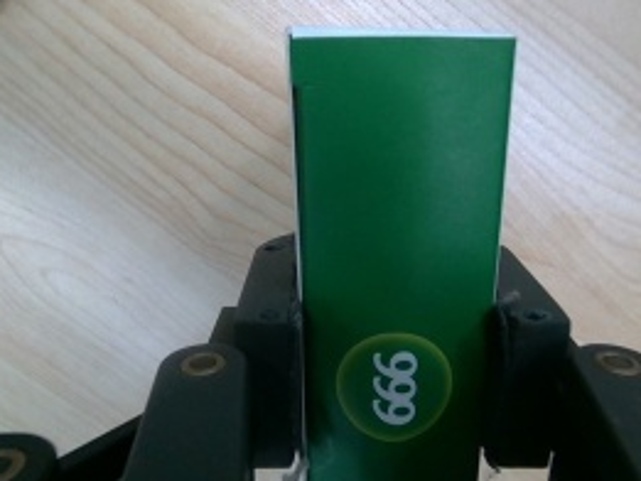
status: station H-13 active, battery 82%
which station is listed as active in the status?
The active station is H-13.
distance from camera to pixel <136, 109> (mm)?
About 208 mm.
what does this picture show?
A black gripper has its jaws on either side of a green box with a round logo, above a pale wood-grain surface.
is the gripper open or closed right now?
Partly open, around a box
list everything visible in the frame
A green box, a black two-jaw gripper and a light wood-grain surface.
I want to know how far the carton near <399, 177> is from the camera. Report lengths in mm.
About 77 mm.
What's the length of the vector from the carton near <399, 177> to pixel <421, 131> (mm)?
About 7 mm.
